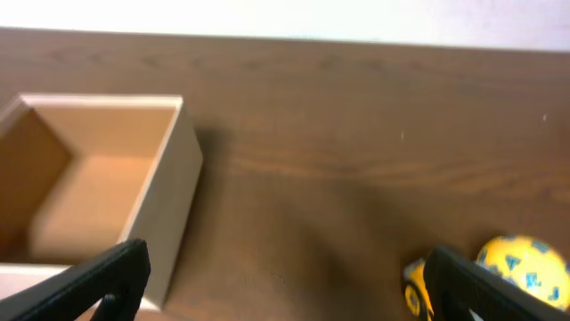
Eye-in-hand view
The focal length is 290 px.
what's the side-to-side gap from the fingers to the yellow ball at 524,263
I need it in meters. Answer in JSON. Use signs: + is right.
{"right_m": 0.193}
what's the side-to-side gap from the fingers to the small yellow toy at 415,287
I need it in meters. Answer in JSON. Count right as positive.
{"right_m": 0.115}
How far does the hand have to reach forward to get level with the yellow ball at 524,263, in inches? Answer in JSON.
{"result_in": 4.1}
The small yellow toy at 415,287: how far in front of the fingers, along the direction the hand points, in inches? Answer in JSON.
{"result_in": 4.3}
